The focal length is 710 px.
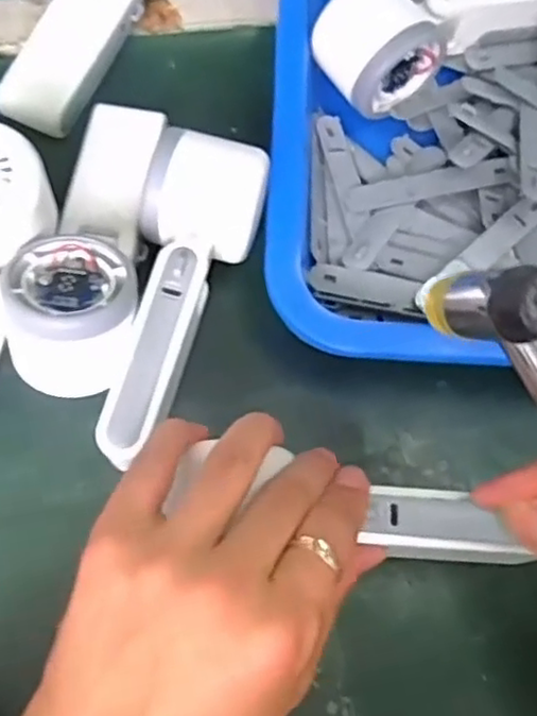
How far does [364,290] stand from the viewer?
35.8cm

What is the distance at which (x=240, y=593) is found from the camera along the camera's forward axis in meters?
0.22

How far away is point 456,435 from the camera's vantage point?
345mm

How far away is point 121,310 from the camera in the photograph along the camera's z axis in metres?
0.30

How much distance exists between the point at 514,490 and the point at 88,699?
0.17 metres

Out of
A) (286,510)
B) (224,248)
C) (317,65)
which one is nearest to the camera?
(286,510)

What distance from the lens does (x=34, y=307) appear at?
0.29 meters

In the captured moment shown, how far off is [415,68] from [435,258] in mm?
114

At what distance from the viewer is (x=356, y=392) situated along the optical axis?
360mm

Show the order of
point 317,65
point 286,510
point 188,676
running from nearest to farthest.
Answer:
point 188,676 → point 286,510 → point 317,65

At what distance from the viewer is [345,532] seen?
0.807 ft

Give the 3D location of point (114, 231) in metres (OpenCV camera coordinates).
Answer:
(-0.077, -0.064, 0.350)

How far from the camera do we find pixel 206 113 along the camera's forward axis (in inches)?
15.99

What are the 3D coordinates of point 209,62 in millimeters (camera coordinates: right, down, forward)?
(-35, -178, 420)

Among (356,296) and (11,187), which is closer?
(11,187)

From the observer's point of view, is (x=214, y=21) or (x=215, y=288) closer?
(x=215, y=288)

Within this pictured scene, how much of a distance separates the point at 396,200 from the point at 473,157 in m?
0.04

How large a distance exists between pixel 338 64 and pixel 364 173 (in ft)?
0.21

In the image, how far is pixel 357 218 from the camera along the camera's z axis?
37.8cm

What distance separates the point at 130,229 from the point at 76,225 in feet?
0.09

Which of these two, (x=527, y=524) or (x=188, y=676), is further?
(x=527, y=524)

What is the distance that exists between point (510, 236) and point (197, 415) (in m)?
0.18

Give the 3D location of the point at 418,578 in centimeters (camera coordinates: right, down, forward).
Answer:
(6.7, 9.9, 32.2)
